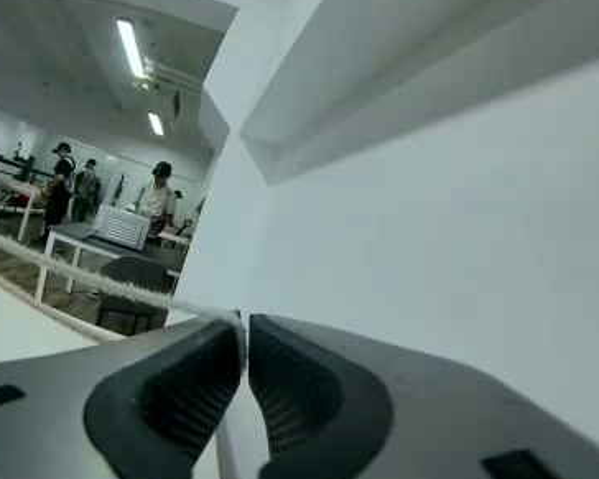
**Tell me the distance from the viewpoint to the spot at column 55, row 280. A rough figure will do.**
~192 cm

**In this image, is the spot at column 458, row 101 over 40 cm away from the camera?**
No

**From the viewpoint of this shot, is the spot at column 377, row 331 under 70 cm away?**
Yes

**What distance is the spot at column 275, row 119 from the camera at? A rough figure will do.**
~65 cm

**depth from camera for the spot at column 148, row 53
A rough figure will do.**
~248 cm

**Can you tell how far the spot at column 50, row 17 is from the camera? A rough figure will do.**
~155 cm

